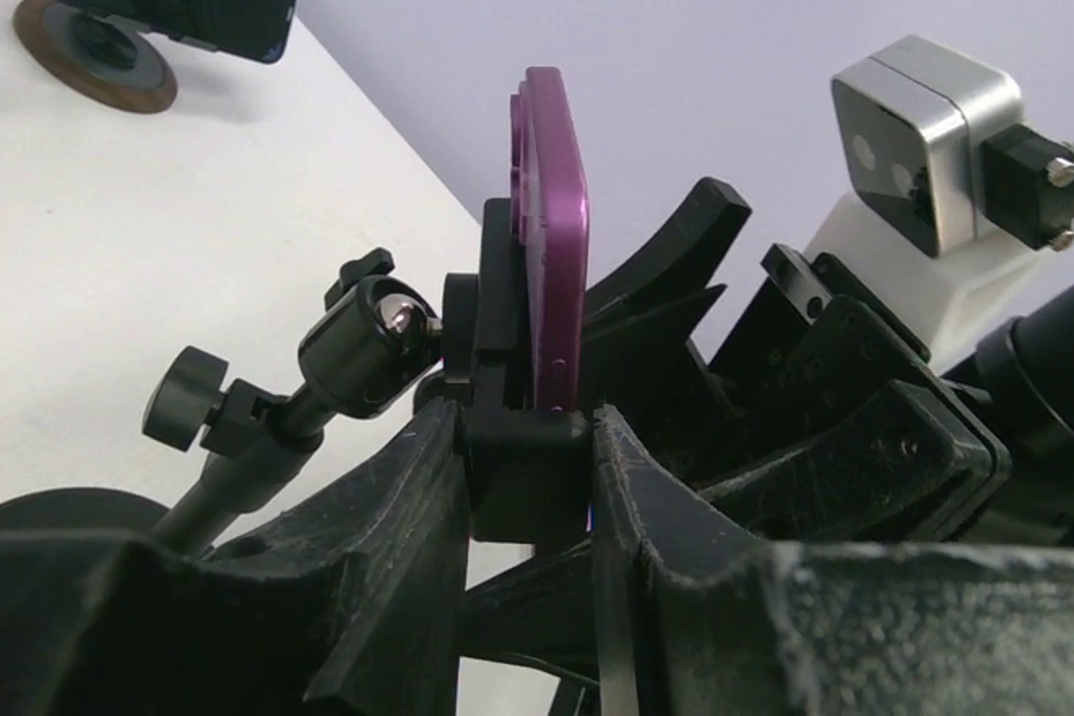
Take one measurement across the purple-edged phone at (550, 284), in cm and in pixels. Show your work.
Physical span ≈ 7.2 cm
Endpoints: (547, 68), (553, 408)
Span in the image = sqrt((553 - 547)^2 + (408 - 68)^2) = 340 px
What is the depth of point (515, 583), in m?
0.160
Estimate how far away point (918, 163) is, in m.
0.156
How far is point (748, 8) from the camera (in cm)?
63.2
